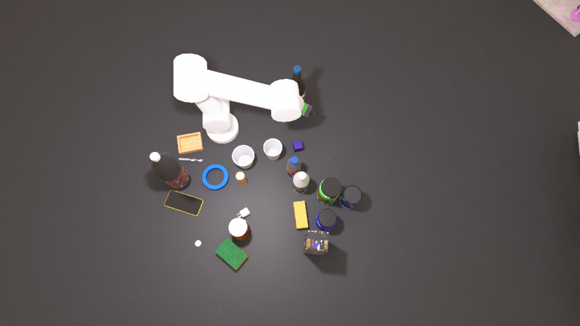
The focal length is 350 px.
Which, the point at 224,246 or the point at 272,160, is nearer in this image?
the point at 224,246

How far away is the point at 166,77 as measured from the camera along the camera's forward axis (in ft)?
5.285

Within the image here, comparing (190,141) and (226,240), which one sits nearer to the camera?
(226,240)

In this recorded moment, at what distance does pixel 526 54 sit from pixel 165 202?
1.790m

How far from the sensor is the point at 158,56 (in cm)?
164.4

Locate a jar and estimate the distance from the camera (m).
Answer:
[325, 219], 1.327 m

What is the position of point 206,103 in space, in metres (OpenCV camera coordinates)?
(-0.291, -0.207, 1.228)

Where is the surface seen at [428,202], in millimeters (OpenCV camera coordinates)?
(571, 164, 1450)

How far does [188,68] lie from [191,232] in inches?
25.75

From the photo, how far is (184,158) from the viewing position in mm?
1479

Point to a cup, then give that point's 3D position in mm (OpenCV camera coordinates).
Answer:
(243, 156), at (-197, -26, 1494)

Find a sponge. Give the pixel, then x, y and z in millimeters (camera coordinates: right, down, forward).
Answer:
(231, 253), at (-224, 347, 1340)

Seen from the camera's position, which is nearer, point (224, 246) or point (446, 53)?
point (224, 246)

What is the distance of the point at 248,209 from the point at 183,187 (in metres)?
0.279

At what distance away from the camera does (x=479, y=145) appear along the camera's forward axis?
1531mm

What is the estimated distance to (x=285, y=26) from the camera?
67.18 inches

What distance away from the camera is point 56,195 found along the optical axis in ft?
4.710

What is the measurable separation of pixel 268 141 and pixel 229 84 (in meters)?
0.362

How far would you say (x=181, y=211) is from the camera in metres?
1.416

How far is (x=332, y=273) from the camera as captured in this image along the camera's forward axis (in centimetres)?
135.8
